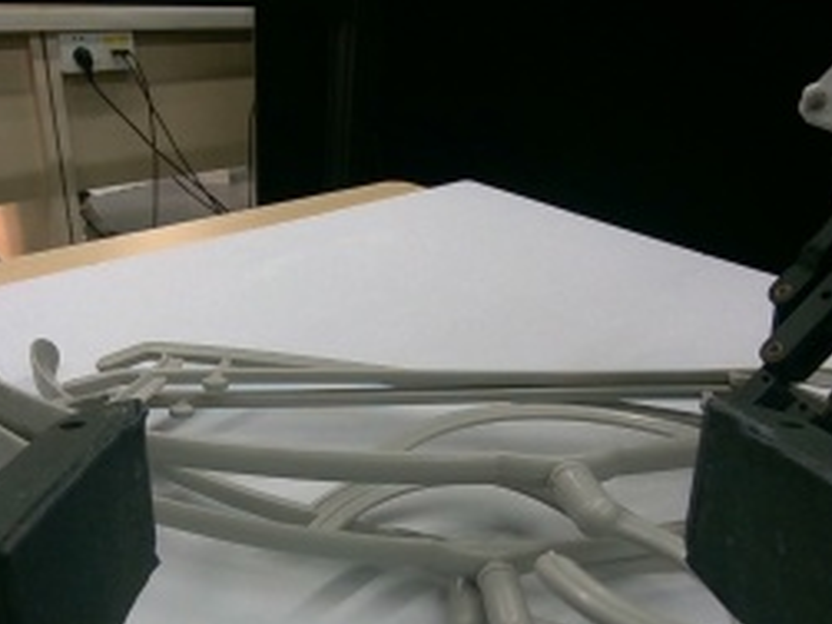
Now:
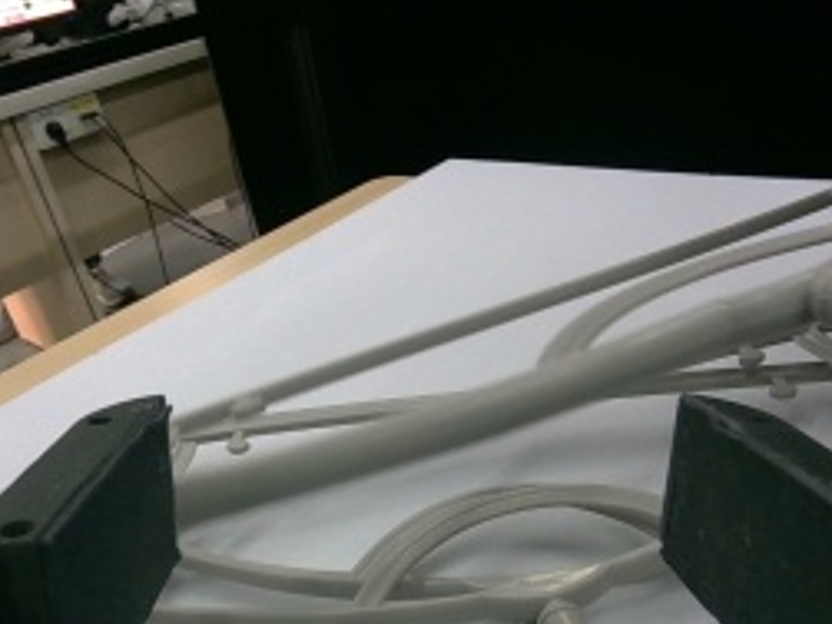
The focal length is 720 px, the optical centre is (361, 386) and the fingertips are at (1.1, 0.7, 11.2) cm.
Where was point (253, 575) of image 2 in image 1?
[215, 487]
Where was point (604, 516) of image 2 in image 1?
[546, 502]
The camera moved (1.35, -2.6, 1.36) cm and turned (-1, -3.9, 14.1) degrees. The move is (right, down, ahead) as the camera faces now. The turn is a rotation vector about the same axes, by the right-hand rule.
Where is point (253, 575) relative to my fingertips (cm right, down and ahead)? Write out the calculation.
In image 1: (215, 487)
Lens distortion: small
Without the rotation = (215, 487) rotated by (1, 3.9, -14.1) degrees = (292, 500)
Disparity in y = 500 − 575 = -75 px
Pixels from centre = 500 − 386 = 114 px
Depth = (focal length × move down − pixels from centre × move ahead) ÷ disparity = (720 × (-2.6) − 114 × 1.36) ÷ (-75) = (-1872 − 155.04) ÷ (-75) = -2027.04 ÷ (-75) = 27.0 cm
Right of the camera = (x − centre x) × depth ÷ focal length = (253 − 361) × 27.0 ÷ 720 = -4.0 cm
Down from the camera = (y − centre y) × depth ÷ focal length = (575 − 386) × 27.0 ÷ 720 = 7.1 cm
From the fingertips = (right, down, depth) − fingertips = (-4.0, 7.1, 27.0) − (1.1, 0.7, 11.2) = (-5.1, 6.4, 15.8) cm
Between the fingers? no
